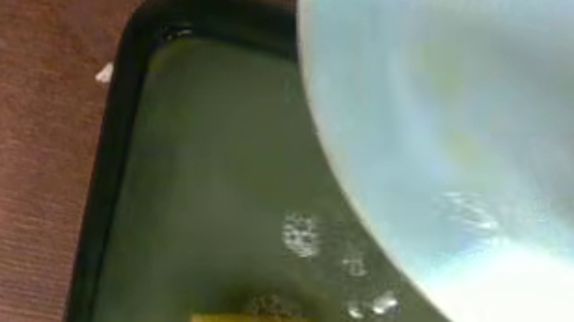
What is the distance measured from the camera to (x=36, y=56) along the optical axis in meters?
0.237

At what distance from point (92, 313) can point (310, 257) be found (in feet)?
0.301

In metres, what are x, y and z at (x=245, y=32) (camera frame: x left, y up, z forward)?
(0.017, 0.049, 0.242)

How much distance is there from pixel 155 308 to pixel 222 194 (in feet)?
0.176

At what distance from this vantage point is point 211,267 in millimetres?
242

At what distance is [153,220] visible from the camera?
0.238 m

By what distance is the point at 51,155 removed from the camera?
236 millimetres

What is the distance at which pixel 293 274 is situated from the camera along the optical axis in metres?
0.249

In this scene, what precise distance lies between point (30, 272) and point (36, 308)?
15 millimetres

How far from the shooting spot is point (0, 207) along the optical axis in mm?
231

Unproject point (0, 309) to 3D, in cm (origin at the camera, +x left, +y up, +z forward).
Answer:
(11.7, -6.0, 22.9)

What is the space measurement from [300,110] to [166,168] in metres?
0.059

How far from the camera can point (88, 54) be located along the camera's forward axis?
0.792 ft

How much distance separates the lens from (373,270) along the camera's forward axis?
254 mm

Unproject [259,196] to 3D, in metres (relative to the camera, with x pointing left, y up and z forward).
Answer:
(0.012, -0.015, 0.247)

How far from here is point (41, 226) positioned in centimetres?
23.4

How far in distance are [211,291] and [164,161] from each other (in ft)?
0.185

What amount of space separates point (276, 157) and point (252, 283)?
53mm
